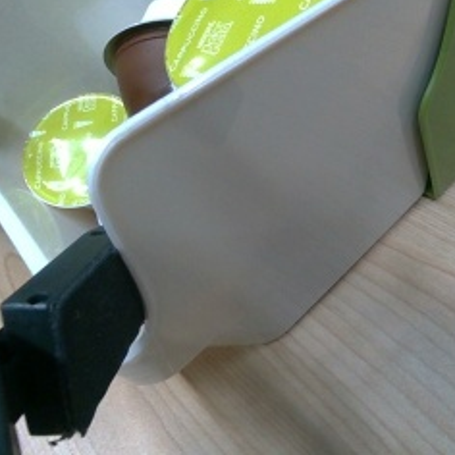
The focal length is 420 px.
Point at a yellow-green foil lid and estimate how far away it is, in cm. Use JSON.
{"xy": [64, 145], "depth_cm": 17.2}
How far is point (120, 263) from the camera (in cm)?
7.6
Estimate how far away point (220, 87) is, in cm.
7.0
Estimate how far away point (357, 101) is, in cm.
11.4
